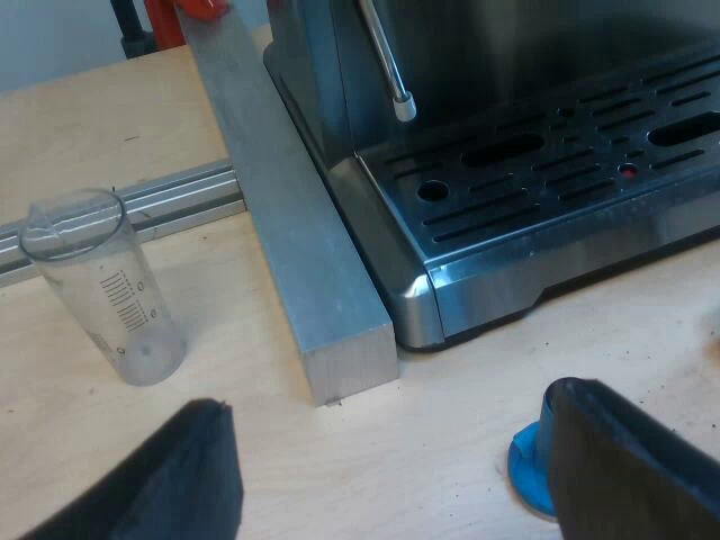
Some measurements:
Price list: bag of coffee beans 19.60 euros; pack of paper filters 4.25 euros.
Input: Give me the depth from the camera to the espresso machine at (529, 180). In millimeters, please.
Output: Around 410 millimeters
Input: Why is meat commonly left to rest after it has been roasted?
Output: Resting allows the meat to retain more of its juices when it is carved.
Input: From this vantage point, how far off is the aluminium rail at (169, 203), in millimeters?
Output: Around 491 millimeters
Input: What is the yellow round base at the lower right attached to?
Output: The round base is blue, not yellow.
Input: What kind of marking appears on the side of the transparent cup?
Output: Dark graduation lines
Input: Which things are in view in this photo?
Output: An espresso machine, a clear cup, metal bars, part of a red clamp and a small object with a round base are in view on a wooden surface.
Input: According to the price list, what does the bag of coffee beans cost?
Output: The bag of coffee beans costs 19.60 euros.
